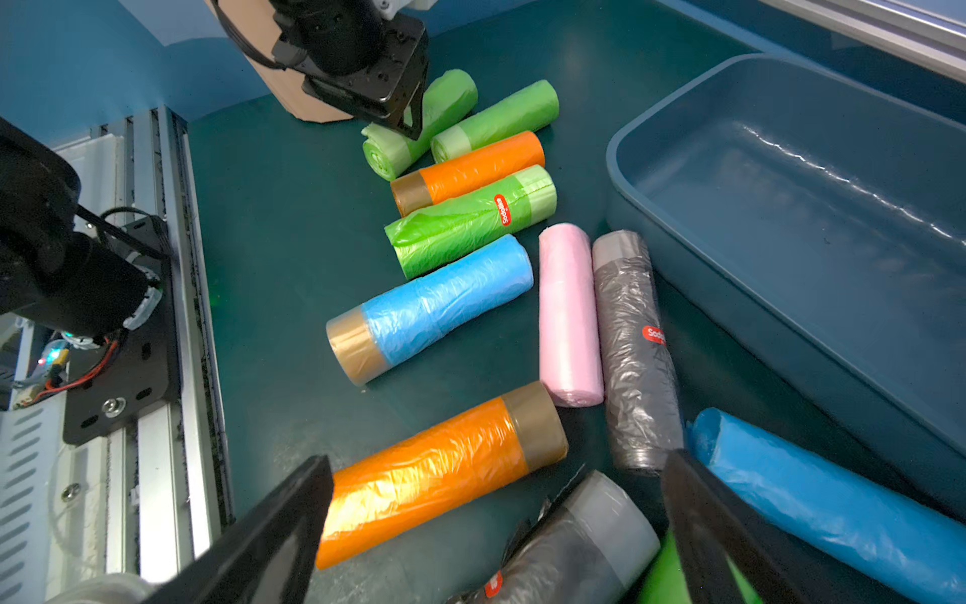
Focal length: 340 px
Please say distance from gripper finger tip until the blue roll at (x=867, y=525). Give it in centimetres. 21.1 centimetres
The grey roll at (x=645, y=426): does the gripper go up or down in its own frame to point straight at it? down
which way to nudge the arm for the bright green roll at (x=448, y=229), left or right left
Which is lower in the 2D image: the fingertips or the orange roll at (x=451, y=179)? the fingertips
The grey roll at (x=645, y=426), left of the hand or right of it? right
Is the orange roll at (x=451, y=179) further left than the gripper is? yep
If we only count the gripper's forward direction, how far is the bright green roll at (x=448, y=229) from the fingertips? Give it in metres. 0.208 metres
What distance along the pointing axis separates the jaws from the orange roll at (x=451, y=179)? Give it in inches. 10.2 inches
